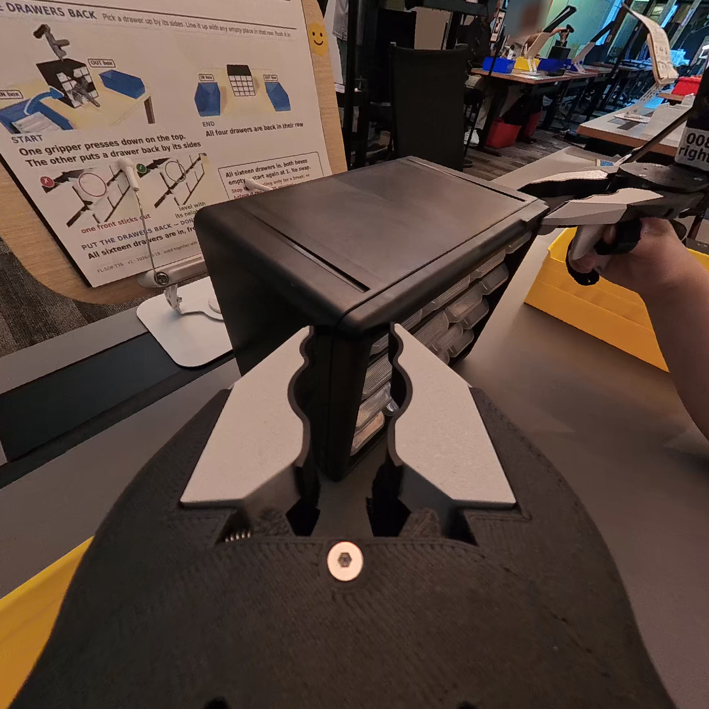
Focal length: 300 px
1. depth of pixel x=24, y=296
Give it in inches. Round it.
56in.
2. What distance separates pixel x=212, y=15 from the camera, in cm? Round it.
Estimated at 25cm.
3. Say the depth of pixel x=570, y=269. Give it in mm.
Pixel x=570, y=269 sits about 349mm away.
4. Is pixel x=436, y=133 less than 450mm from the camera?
no
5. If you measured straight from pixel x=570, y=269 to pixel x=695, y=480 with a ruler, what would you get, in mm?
Estimated: 274mm.
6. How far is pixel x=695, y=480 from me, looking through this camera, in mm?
334mm.
